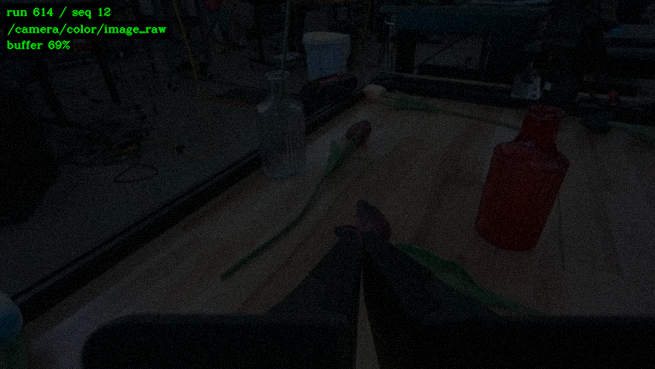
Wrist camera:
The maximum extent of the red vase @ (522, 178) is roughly 0.133 meters.
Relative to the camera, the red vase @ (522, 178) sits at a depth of 0.281 meters.
